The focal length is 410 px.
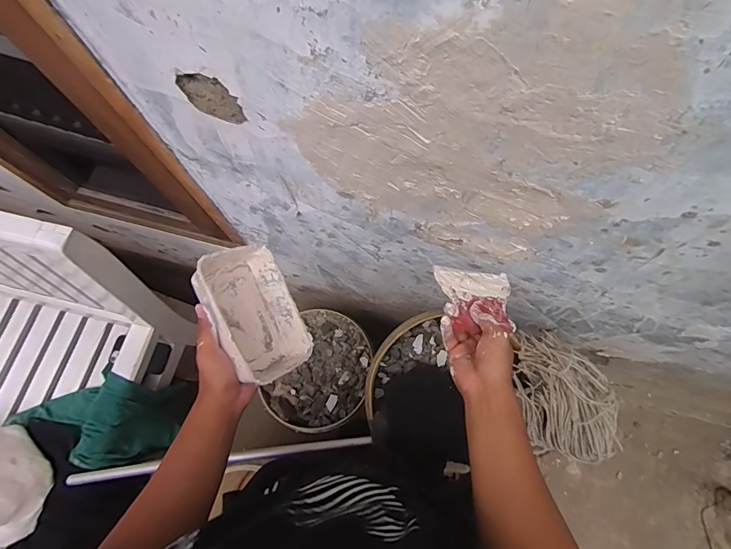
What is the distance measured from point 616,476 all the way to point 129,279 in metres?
1.592

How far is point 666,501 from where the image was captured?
1.360m

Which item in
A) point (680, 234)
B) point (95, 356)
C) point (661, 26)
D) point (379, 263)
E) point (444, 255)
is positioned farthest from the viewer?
point (95, 356)

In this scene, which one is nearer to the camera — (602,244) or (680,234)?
(680,234)

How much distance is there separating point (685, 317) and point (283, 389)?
2.932ft

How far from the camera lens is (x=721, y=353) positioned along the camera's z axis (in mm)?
774

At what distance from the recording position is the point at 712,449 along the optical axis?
1360 mm

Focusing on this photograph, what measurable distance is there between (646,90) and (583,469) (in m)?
1.472

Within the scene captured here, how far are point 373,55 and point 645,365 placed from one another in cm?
105.7

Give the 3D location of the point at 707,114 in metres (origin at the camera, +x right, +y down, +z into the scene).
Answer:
(0.257, -0.120, 0.291)

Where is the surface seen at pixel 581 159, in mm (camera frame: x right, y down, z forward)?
(205, -109, 376)

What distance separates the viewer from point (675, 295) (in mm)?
590

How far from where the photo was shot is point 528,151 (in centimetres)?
38.7

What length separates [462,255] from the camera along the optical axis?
667mm

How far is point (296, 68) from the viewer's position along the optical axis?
1.235 feet

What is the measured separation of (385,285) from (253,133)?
1.735ft

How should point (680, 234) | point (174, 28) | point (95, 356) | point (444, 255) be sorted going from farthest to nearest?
point (95, 356) → point (444, 255) → point (680, 234) → point (174, 28)

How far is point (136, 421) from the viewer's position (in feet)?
3.167

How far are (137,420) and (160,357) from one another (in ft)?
0.510

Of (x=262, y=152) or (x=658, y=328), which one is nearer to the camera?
(x=262, y=152)

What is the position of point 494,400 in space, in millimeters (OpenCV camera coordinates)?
(152, 147, 472)

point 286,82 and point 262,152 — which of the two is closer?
point 286,82

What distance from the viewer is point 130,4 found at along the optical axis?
366 millimetres
